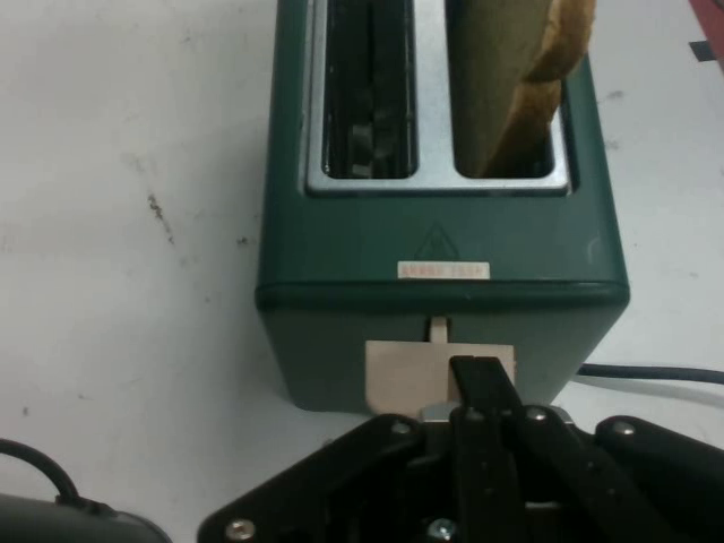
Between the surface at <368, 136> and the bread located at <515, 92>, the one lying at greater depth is the surface at <368, 136>.
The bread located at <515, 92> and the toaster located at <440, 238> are 0.058m apart.
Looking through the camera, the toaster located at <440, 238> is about 0.229m away.
